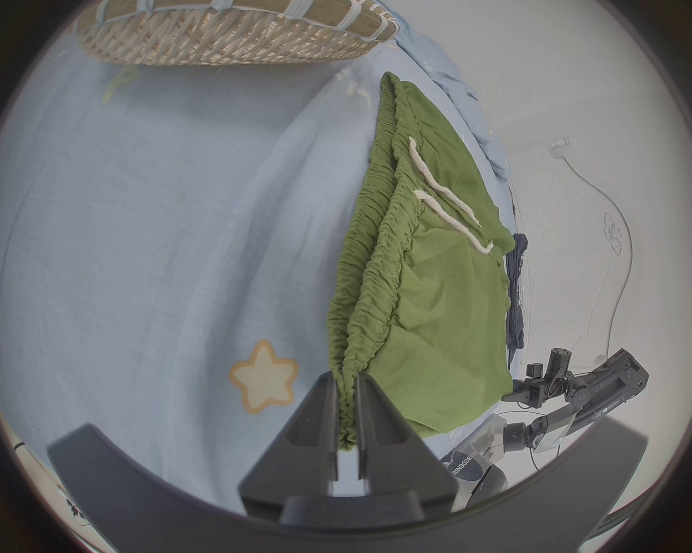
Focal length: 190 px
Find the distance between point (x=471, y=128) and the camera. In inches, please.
19 inches.
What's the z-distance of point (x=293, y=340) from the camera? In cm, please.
9 centimeters.
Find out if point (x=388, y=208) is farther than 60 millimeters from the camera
Yes.
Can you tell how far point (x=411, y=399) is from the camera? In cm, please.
11 centimeters.
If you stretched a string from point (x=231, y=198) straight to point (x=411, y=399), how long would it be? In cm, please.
17 centimeters.
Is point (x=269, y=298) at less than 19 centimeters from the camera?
Yes.
